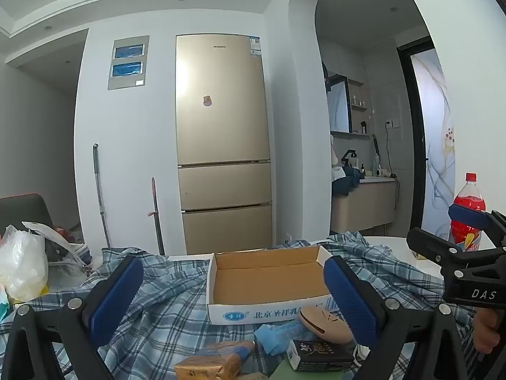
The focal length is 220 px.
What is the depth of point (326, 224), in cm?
146.0
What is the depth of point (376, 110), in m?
1.85
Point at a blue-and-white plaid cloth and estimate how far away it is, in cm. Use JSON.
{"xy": [164, 326], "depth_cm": 26.4}
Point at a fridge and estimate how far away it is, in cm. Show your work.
Pixel: (223, 140)
Endpoints: (177, 145), (268, 141)
Apparent span = √((268 - 177)² + (145 - 141)²) = 91 px
Physical span ≈ 51.3 cm
Depth = focal length · physical span / apparent span = 220 · 51.3 / 91 = 124.0 cm
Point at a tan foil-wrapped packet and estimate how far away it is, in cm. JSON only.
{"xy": [217, 364], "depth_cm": 14.5}
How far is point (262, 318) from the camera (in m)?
0.27
